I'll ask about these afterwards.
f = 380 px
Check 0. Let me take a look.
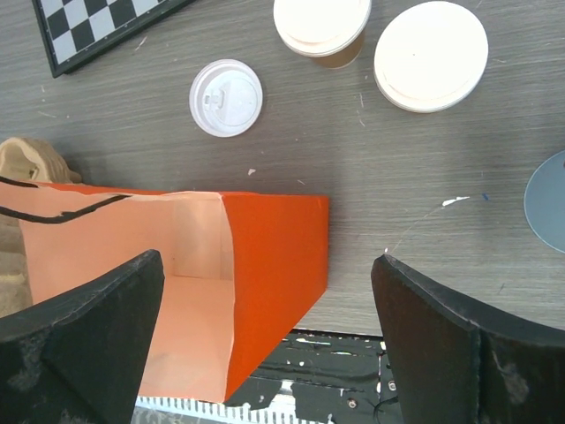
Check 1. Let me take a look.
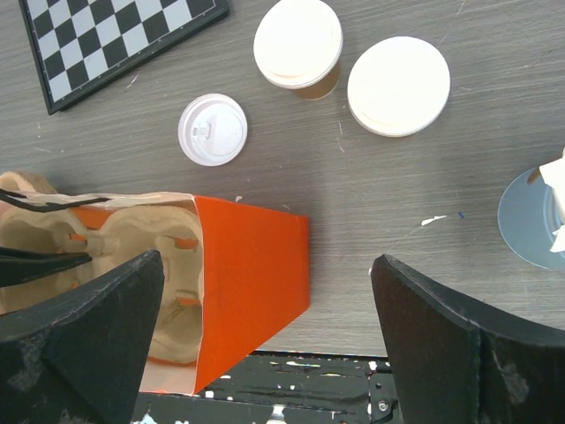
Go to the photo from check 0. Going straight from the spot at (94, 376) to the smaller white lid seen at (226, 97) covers 42.2 centimetres.
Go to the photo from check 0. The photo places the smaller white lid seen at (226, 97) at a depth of 47.2 centimetres.
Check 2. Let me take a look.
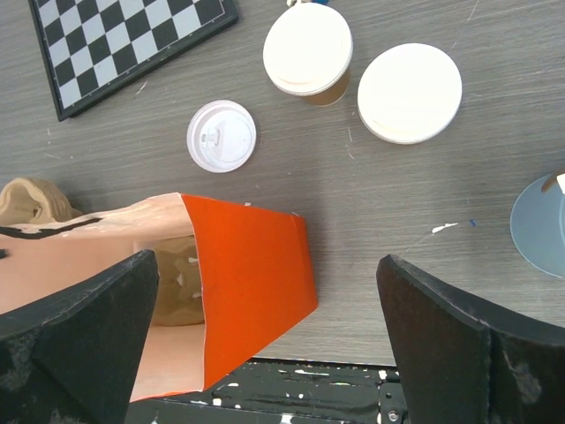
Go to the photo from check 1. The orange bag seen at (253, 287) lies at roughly 30.1 centimetres from the camera.
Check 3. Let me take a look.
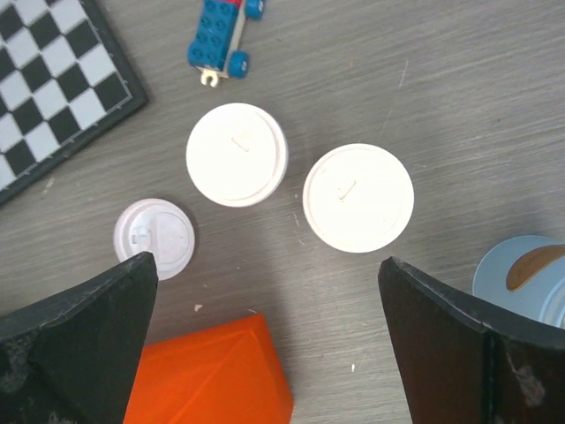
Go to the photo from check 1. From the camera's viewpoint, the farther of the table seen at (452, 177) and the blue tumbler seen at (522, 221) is the table.
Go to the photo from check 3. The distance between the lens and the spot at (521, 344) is 6.6 centimetres.
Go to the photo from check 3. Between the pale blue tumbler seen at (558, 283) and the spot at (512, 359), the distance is 23.0 centimetres.
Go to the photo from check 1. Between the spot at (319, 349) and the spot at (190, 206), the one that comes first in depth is the spot at (190, 206).
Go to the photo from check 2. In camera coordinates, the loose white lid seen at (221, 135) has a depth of 49.6 centimetres.
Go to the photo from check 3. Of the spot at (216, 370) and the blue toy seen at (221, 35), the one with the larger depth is the blue toy seen at (221, 35).
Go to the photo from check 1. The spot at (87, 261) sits 27.2 centimetres from the camera.
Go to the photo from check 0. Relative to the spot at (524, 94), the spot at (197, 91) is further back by 9.0 centimetres.
